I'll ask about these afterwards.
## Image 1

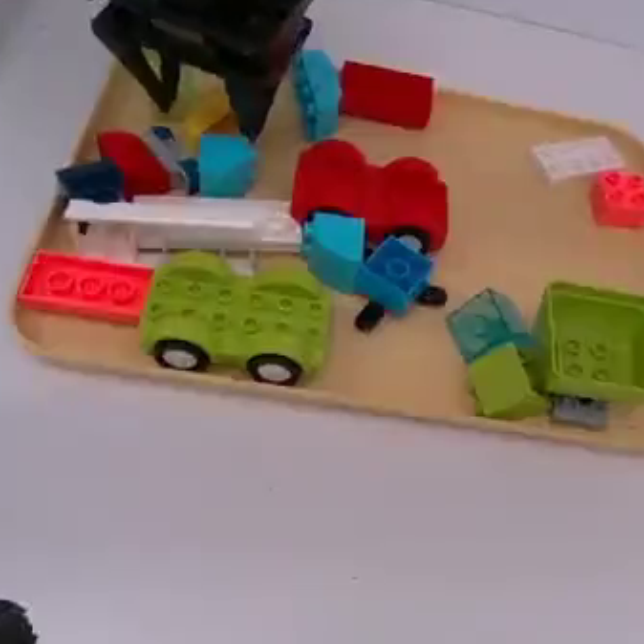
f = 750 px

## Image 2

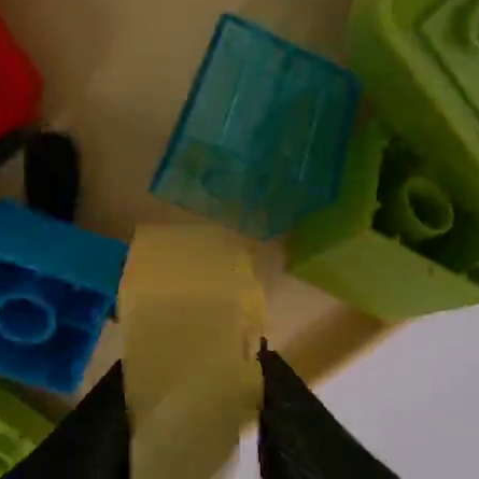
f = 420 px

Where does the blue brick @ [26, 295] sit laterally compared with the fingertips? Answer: 35 mm to the left
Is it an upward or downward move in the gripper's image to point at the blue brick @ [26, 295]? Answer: Up
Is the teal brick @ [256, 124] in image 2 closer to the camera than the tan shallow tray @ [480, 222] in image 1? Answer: Yes
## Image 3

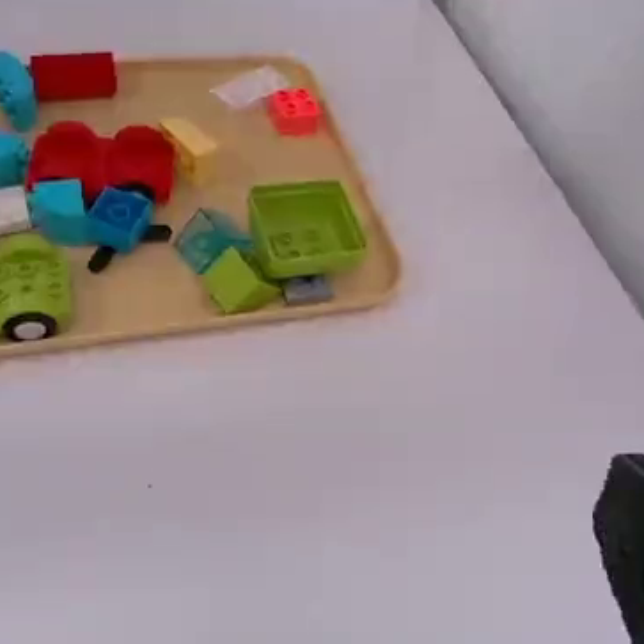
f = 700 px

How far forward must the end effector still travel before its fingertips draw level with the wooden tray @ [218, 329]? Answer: Around 293 mm
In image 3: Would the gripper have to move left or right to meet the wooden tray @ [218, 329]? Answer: Left
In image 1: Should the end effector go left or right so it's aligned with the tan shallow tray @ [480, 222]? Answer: Right
